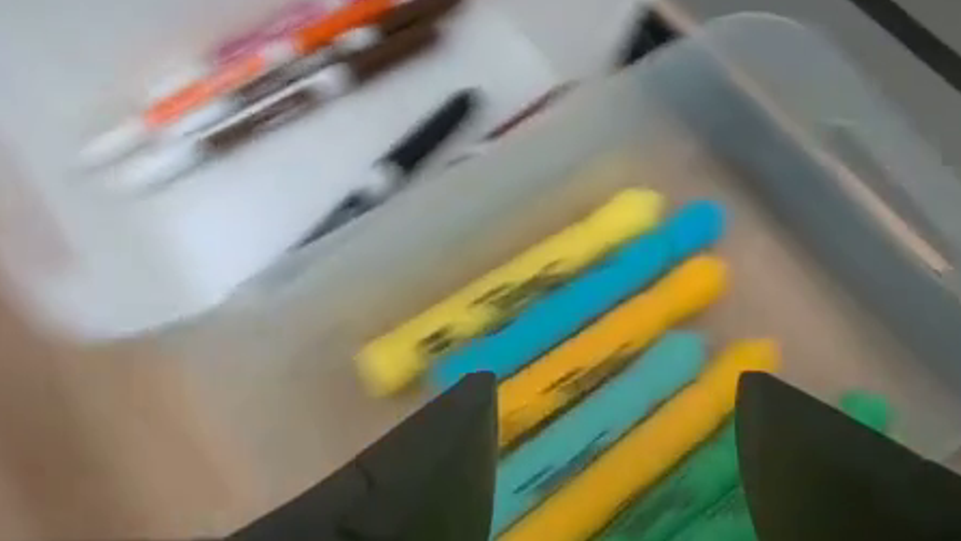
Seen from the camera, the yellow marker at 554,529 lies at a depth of 208 mm.
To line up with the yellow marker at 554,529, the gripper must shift left.
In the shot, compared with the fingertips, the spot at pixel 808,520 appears lower.
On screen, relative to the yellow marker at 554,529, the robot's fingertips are higher.
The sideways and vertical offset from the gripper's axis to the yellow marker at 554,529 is 11 mm to the left and 86 mm down.
